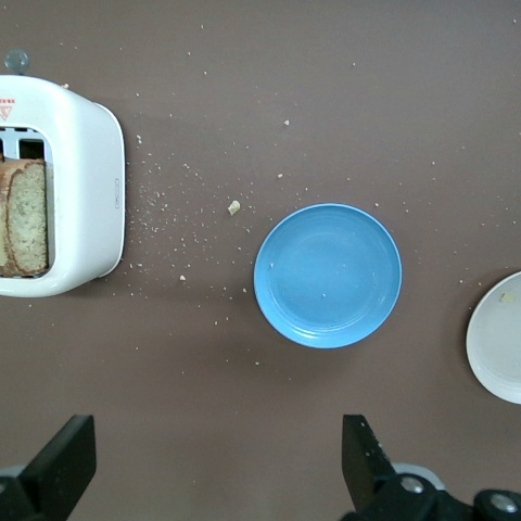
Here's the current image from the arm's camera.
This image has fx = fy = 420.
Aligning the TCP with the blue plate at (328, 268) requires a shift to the right.
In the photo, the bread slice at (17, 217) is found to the left of the gripper.
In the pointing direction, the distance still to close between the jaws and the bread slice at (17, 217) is 217 millimeters.
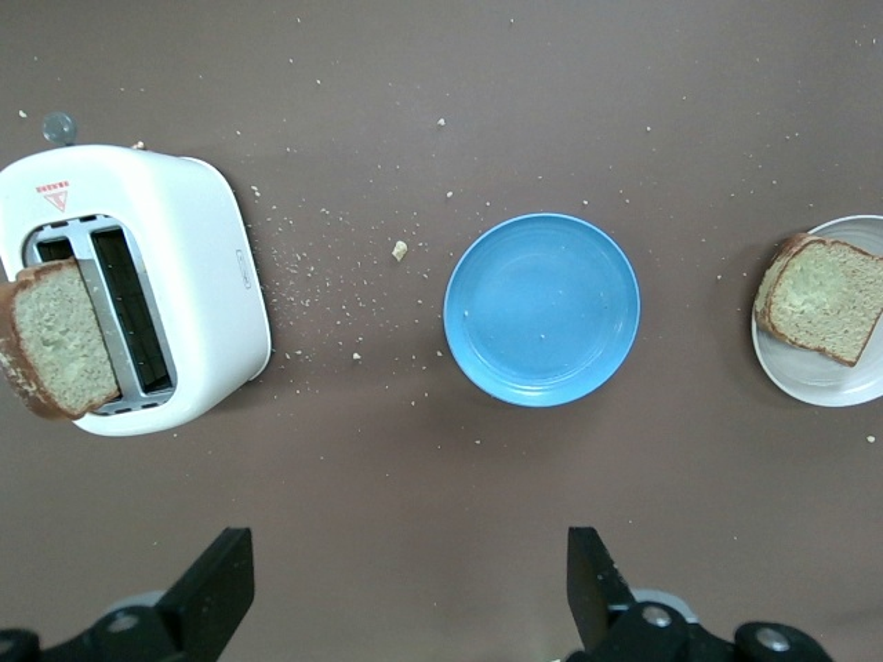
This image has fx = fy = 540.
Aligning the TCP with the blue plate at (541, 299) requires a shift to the right.
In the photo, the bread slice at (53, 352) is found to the left of the gripper.
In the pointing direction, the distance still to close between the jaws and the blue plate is 397 millimeters.
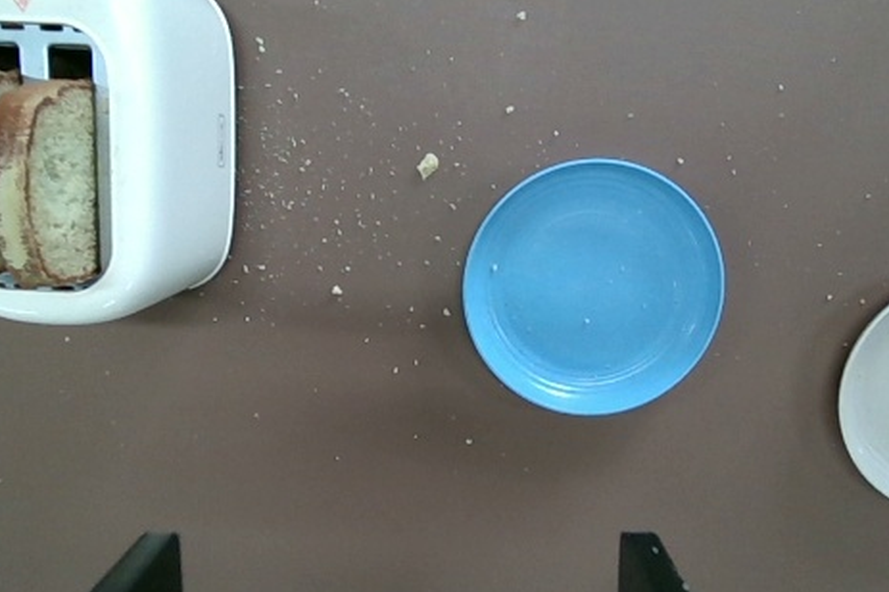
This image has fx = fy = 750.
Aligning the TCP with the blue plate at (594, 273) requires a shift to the right.
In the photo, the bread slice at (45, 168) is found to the left of the gripper.
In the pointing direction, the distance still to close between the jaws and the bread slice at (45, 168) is 220 millimeters.
